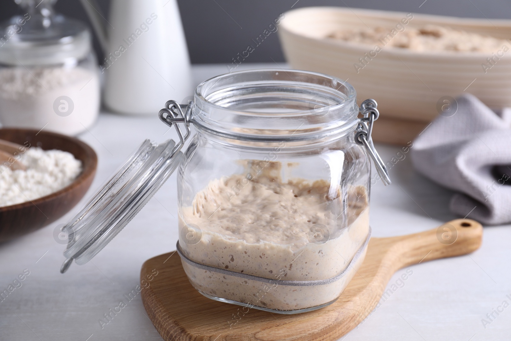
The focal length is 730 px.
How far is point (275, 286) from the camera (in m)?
0.395
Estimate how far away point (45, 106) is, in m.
0.648
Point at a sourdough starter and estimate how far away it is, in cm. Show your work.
Location: (273, 239)
Edge pixels: (179, 239), (366, 236)
Span in the image = sqrt((366 - 179)^2 + (239 - 236)^2) = 187 px
True span: about 10.3 cm
Depth = focal length * true span / span in the image = 730 * 10.3 / 187 = 40.2 cm
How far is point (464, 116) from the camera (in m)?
0.622
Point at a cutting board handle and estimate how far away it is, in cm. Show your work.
Location: (439, 242)
Edge pixels: (389, 253), (482, 232)
Span in the image = sqrt((482 - 389)^2 + (253 - 232)^2) = 95 px
True span: about 6.4 cm
Depth = focal length * true span / span in the image = 730 * 6.4 / 95 = 49.2 cm
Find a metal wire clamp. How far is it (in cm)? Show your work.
Location: (367, 137)
Edge pixels: (362, 102), (385, 184)
Span in the image = sqrt((385 - 362)^2 + (184 - 102)^2) = 85 px
True span: about 4.9 cm
Depth = focal length * true span / span in the image = 730 * 4.9 / 85 = 42.1 cm
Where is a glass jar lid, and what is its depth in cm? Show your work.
Location: (119, 200)
Edge pixels: (60, 271), (173, 141)
Span in the image = sqrt((173 - 60)^2 + (271 - 141)^2) = 172 px
True span: about 9.6 cm
Depth = focal length * true span / span in the image = 730 * 9.6 / 172 = 40.7 cm
